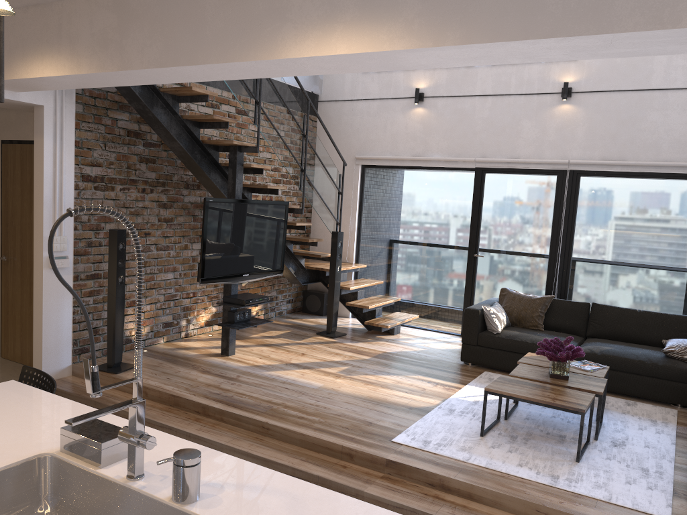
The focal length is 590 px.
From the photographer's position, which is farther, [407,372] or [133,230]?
[407,372]

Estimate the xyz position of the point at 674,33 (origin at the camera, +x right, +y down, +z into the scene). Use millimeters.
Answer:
(1156, -815, 2076)

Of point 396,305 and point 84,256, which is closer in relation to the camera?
point 84,256

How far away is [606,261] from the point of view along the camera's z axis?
21.1 ft

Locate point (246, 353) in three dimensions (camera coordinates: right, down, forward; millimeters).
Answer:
(-961, 857, 5900)

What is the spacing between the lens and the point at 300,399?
15.3ft

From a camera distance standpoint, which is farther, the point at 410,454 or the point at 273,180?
the point at 273,180

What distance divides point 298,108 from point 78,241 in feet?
8.06

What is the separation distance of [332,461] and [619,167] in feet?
14.6

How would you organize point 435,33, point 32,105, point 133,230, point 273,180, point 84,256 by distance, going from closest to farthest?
1. point 133,230
2. point 435,33
3. point 32,105
4. point 84,256
5. point 273,180

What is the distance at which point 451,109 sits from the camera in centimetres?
711

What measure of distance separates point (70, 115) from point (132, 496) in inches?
160

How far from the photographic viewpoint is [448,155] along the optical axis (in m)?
7.16

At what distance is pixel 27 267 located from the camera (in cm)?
559

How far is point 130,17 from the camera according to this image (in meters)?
3.33

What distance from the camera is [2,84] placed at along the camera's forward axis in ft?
6.11

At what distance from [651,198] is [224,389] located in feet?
15.4

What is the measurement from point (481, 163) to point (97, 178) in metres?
4.17

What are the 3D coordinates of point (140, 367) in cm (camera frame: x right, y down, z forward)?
(-59, 29, 174)

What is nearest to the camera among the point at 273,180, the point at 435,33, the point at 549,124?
the point at 435,33

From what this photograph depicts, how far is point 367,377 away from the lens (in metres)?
5.33

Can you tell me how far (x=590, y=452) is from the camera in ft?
13.0

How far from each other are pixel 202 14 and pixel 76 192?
101 inches
